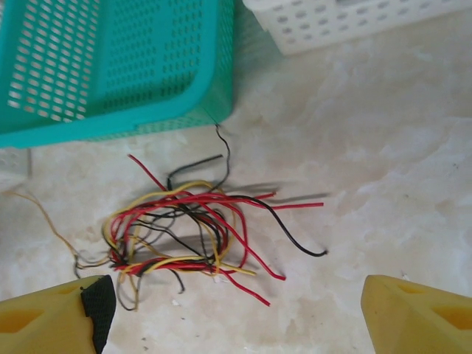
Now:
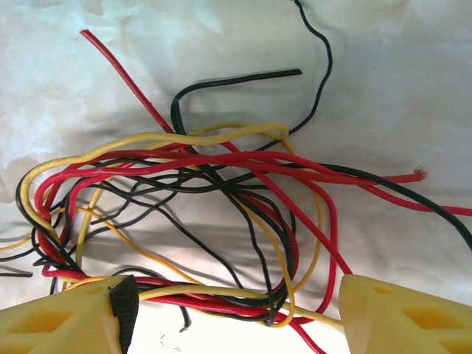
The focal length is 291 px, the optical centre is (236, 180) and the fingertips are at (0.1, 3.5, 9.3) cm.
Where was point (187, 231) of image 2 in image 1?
[180, 241]
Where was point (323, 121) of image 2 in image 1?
[234, 175]
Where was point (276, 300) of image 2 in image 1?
[210, 259]
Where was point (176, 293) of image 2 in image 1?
[167, 262]
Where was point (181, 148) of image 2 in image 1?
[170, 198]
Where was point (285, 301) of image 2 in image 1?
[217, 260]
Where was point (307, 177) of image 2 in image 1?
[225, 202]
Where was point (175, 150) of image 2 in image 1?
[167, 198]
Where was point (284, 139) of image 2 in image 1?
[217, 187]
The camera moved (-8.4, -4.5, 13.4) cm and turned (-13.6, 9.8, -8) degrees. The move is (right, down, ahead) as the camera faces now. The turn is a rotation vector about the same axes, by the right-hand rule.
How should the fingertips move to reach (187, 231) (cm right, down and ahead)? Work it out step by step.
Same point in image 1: (180, 241)
Lens distortion: small
Corrected for the turn = (180, 241) rotated by (13.6, -9.8, 8) degrees = (124, 160)
Parallax in y = 160 - 231 = -71 px
Pixels from centre = 160 - 180 = -20 px
Depth = (focal length * move down - pixels from centre * move ahead) / parallax = (291 * (-4.5) - (-20) * 13.4) / (-71) = (-1309.5 - (-268)) / (-71) = -1041.5 / (-71) = 14.7 cm
Right of the camera = (x - centre x) * depth / focal length = (187 - 236) * 14.7 / 291 = -2.5 cm
Down from the camera = (y - centre y) * depth / focal length = (231 - 180) * 14.7 / 291 = 2.6 cm
Offset = (right, down, depth) - fingertips = (-2.5, 2.6, 14.7) - (0.1, 3.5, 9.3) = (-2.6, -0.9, 5.4) cm
Is that point where the fingertips would close? no
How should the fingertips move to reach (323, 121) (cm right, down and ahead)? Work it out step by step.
Same point in image 1: (234, 175)
Lens distortion: small
Corrected for the turn = (234, 175) rotated by (13.6, -9.8, 8) degrees = (188, 100)
Parallax in x = 188 - 323 = -135 px
Pixels from centre = 188 - 236 = -48 px
Depth = (focal length * move right - pixels from centre * move ahead) / parallax = (291 * (-8.4) - (-48) * 13.4) / (-135) = (-2444.4 - (-643.2)) / (-135) = -1801.2 / (-135) = 13.3 cm
Right of the camera = (x - centre x) * depth / focal length = (323 - 236) * 13.3 / 291 = 4.0 cm
Down from the camera = (y - centre y) * depth / focal length = (121 - 180) * 13.3 / 291 = -2.7 cm
Offset = (right, down, depth) - fingertips = (4.0, -2.7, 13.3) - (0.1, 3.5, 9.3) = (3.9, -6.2, 4.0) cm
Is that point where the fingertips would close? no
